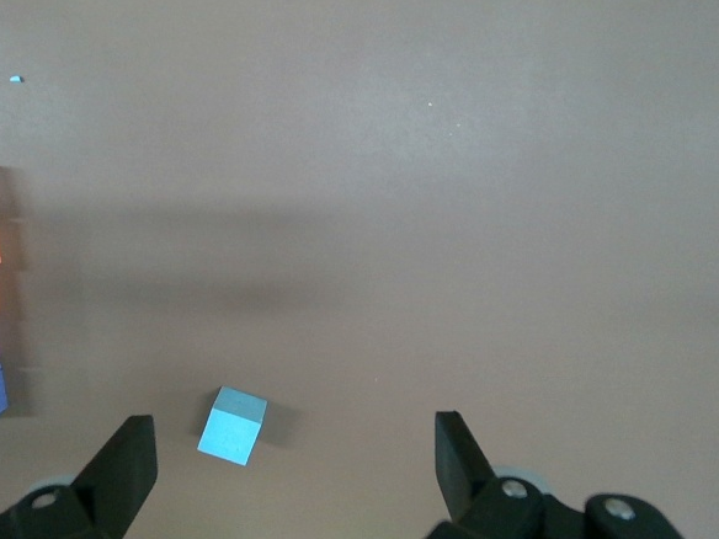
Q1. The light-blue cube located at (235, 419) is on the left or the right of the end effector?
A1. left

Q2. How far away from the viewer does the light-blue cube located at (235, 419) sit? Measure in centimetres. Digits only.
A2. 55.8

